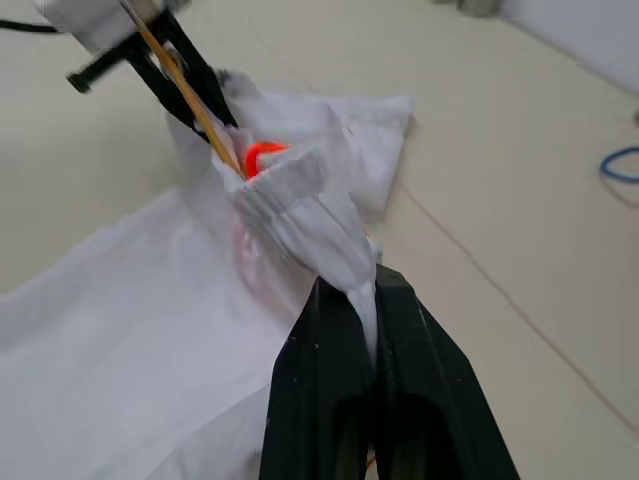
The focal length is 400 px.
Prompt: Measure point (67, 290) to point (395, 302), straight line. Give it in m. No need to be exact. Format: JSON
Response: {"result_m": 0.26}

Prompt: Give me the range from the camera to point (493, 253). Give it in m. No need to be exact. Format: JSON
Response: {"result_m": 0.32}

Prompt: From this vantage point, how far off is point (413, 175)? Give it in m. No need to be exact. Format: JSON
Response: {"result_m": 0.36}

Prompt: Distance from point (148, 236) to point (389, 229)? Give it in m. No need to be exact. Format: JSON
Response: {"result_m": 0.18}

Prompt: For this image, determine the depth of point (148, 236). Give it in m. No need to be exact. Format: JSON
Response: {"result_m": 0.28}

Prompt: How far away from the viewer does point (387, 225) sit? Give it in m. No need to be exact. Format: JSON
Response: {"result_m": 0.32}

